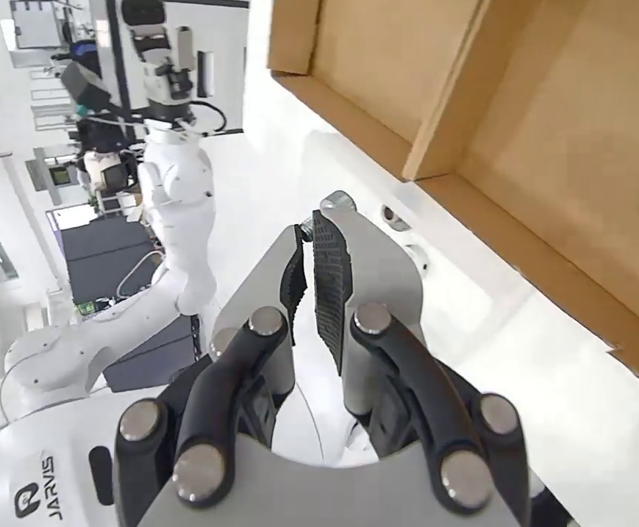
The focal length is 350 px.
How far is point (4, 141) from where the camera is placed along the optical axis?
525.4cm

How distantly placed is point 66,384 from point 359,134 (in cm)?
58.1

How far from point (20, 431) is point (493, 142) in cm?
64.9

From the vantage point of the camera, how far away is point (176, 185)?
562mm

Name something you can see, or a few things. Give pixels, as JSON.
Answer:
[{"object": "small screw", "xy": [306, 222]}]

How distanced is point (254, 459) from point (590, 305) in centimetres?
29.2

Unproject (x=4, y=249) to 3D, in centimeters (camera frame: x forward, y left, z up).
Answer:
(576.0, 512.5, 22.2)

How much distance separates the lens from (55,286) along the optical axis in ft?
20.747

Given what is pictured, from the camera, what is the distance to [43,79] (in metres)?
4.809

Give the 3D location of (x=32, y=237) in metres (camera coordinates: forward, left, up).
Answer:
(5.875, 4.747, 0.421)

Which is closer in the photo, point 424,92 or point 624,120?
point 624,120

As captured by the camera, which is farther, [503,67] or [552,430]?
[552,430]

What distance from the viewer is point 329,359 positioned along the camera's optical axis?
0.581 m

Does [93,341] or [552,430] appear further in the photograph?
[93,341]

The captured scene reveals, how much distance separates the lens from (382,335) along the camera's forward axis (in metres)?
0.083

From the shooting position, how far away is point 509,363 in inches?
15.39

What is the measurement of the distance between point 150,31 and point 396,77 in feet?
1.073

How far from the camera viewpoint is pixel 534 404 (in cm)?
37.9
